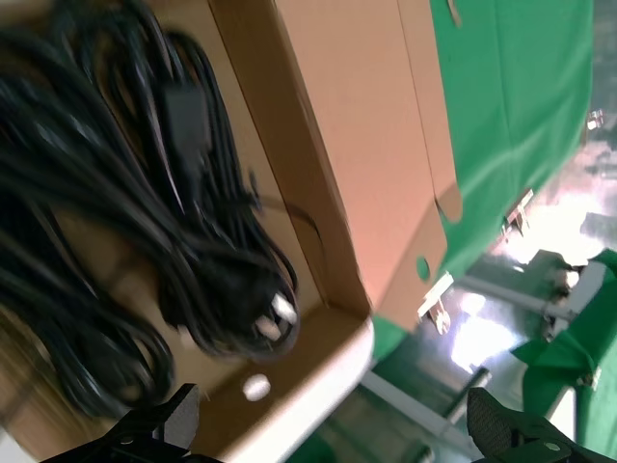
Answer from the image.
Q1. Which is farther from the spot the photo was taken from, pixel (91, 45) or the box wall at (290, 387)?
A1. The box wall at (290, 387) is further away.

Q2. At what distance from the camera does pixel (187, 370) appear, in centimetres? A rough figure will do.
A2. Close to 26 cm.

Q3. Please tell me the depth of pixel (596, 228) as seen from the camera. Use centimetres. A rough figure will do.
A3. It's about 344 cm away.

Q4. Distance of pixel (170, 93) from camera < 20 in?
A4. yes

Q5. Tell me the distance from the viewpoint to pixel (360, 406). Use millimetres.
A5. The camera is 1791 mm from pixel (360, 406).

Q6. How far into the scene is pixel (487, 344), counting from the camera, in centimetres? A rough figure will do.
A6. Somewhere near 241 cm.

